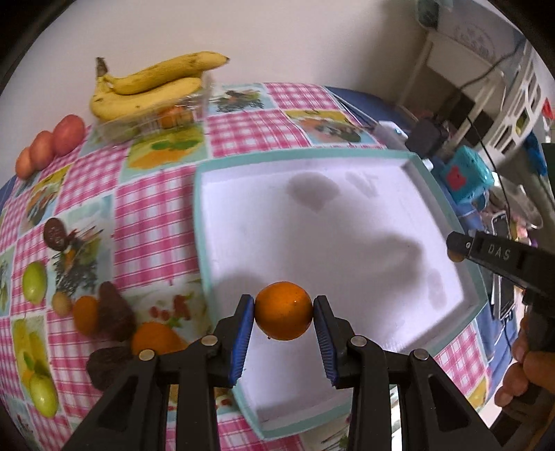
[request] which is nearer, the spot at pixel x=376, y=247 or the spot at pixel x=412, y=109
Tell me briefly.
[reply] I'd say the spot at pixel x=376, y=247.
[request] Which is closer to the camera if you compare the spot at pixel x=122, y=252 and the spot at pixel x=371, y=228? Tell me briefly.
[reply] I'd say the spot at pixel x=122, y=252.
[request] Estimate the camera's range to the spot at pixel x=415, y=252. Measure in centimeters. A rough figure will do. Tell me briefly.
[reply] About 21 centimetres from the camera.
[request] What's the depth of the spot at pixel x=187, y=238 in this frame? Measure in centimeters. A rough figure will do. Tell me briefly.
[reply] I'd estimate 18 centimetres.
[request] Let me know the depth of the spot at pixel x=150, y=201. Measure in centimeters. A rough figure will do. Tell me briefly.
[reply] About 19 centimetres from the camera.
